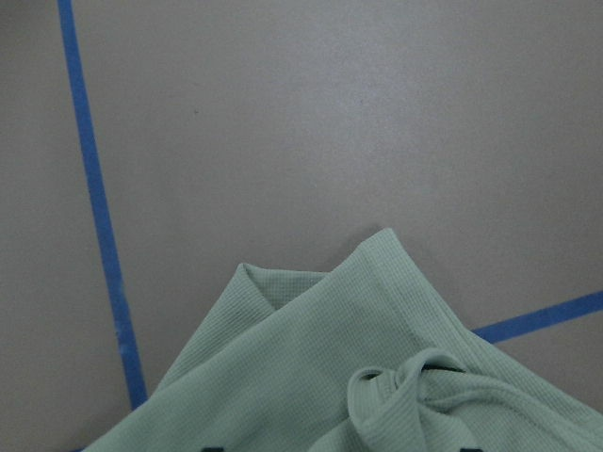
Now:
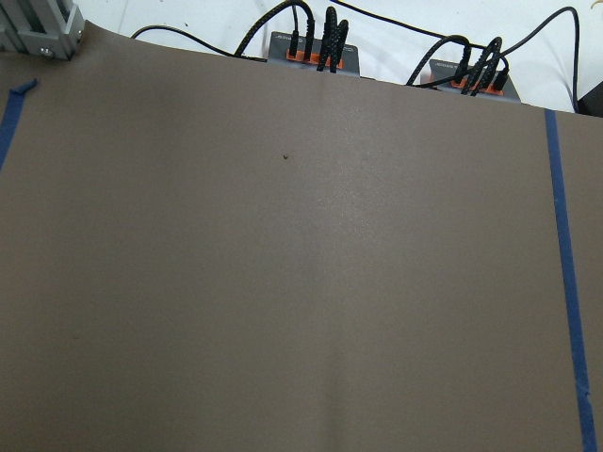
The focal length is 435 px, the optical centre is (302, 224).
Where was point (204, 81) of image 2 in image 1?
out of view
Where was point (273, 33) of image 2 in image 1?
out of view
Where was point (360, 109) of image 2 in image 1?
out of view
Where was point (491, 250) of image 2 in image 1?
out of view
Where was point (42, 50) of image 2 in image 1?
out of view
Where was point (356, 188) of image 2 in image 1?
out of view
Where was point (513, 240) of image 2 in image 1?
out of view
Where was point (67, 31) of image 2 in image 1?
out of view
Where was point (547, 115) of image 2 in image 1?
out of view
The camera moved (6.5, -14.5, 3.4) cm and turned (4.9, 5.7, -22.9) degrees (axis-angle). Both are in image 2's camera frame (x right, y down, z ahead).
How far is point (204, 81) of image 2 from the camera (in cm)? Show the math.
In image 1: out of view, so can't triangulate
Depth by eye ≈ 32.4 cm
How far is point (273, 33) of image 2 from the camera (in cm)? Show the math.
In image 1: out of view, so can't triangulate
Depth by eye ≈ 45.7 cm
